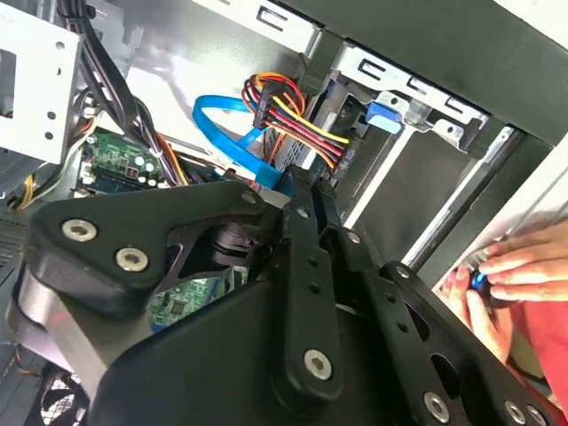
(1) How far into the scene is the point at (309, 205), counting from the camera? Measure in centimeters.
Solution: about 13.0 centimeters
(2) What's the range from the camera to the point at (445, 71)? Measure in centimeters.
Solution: about 14.9 centimeters
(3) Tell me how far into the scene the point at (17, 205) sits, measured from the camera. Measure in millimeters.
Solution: about 319 millimeters
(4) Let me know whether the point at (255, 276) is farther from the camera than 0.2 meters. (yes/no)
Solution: no
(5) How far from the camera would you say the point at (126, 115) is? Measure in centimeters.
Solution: about 20.6 centimeters
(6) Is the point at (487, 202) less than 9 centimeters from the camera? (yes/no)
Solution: no
